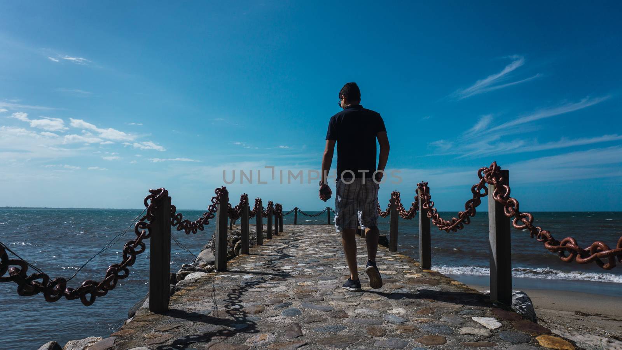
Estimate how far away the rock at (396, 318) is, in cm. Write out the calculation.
Edges: (384, 315), (405, 322)
Actual size ~ 19.5 cm
Apparent size = sqrt((405 - 384)**2 + (322 - 315)**2) = 22 px
Focal length ~ 340 px
Distance = focal length * actual size / apparent size = 340 * 19.5 / 22 = 301.4 cm
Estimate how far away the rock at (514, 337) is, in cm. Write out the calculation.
Edges: (498, 334), (530, 341)
Actual size ~ 24.1 cm
Apparent size = sqrt((530 - 498)**2 + (341 - 334)**2) = 33 px
Distance = focal length * actual size / apparent size = 340 * 24.1 / 33 = 248.3 cm
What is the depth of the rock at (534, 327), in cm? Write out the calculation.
Edges: (514, 322), (550, 333)
Actual size ~ 30.1 cm
Apparent size = sqrt((550 - 514)**2 + (333 - 322)**2) = 38 px
Distance = focal length * actual size / apparent size = 340 * 30.1 / 38 = 269.3 cm
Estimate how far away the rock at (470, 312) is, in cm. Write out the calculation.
Edges: (459, 311), (485, 313)
Actual size ~ 23.9 cm
Apparent size = sqrt((485 - 459)**2 + (313 - 311)**2) = 26 px
Distance = focal length * actual size / apparent size = 340 * 23.9 / 26 = 312.5 cm
